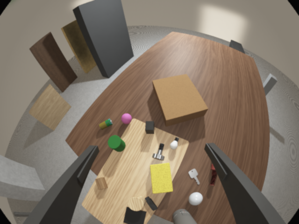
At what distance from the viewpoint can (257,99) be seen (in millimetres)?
397

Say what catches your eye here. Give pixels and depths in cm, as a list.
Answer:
- cylinder [136, 203]: 23.7 cm
- bolt [159, 153]: 32.0 cm
- sponge [161, 178]: 27.3 cm
- block [150, 127]: 35.9 cm
- can [182, 217]: 17.2 cm
- plug [151, 203]: 24.9 cm

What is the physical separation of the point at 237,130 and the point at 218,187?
0.760 ft

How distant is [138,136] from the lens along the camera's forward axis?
385 millimetres

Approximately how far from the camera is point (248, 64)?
1.849 ft

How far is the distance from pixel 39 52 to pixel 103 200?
2626 millimetres

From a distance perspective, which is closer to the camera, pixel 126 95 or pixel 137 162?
pixel 137 162

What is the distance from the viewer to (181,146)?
1.144 ft

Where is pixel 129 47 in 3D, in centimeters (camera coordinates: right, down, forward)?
(-43.4, -141.6, 210.9)

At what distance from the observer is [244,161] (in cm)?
27.4

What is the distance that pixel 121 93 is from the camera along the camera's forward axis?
50.6 centimetres

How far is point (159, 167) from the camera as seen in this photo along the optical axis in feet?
0.953

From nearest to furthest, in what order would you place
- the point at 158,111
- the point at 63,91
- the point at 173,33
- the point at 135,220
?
1. the point at 135,220
2. the point at 158,111
3. the point at 173,33
4. the point at 63,91

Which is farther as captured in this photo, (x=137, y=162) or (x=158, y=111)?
(x=158, y=111)

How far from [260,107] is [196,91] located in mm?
400

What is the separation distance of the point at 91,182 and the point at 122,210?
1178 millimetres

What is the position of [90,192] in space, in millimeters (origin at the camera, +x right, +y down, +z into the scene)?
(-210, 291, 282)

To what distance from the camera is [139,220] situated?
224mm
